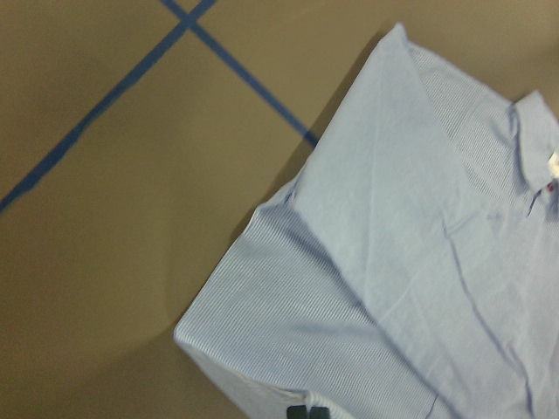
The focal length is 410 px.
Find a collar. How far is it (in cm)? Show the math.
Pixel: (538, 137)
Opposite edges: (535, 92), (543, 187)
Span in the image = sqrt((543 - 535)^2 + (187 - 92)^2) = 95 px
True span: about 12.2 cm
Distance = focal length * true span / span in the image = 410 * 12.2 / 95 = 52.7 cm
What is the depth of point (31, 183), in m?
0.316
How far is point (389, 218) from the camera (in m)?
0.409
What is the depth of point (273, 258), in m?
0.374
